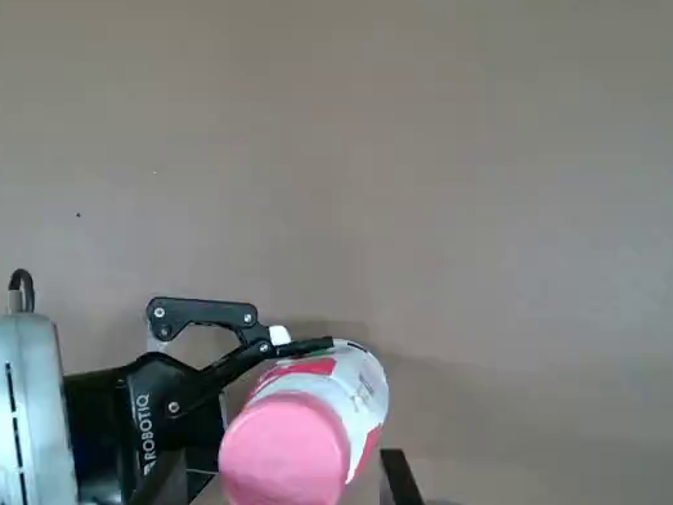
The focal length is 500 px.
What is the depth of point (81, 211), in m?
0.376
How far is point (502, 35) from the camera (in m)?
0.339
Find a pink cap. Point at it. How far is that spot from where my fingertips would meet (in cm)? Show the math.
Where the fingertips would meet: pixel (285, 465), depth ≈ 15.6 cm
Pink cap: pixel (283, 450), depth ≈ 15.2 cm
Forward = object depth - fingertip depth = 15.2 - 15.6 = -0.4 cm
Right of the fingertips ≈ 0.0 cm
Down from the fingertips ≈ -0.6 cm
Straight-line distance = sqrt(forward^2 + right^2 + down^2) = sqrt((-0.4)^2 + 0.0^2 + (-0.6)^2) = 0.7 cm
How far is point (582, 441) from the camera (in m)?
0.323
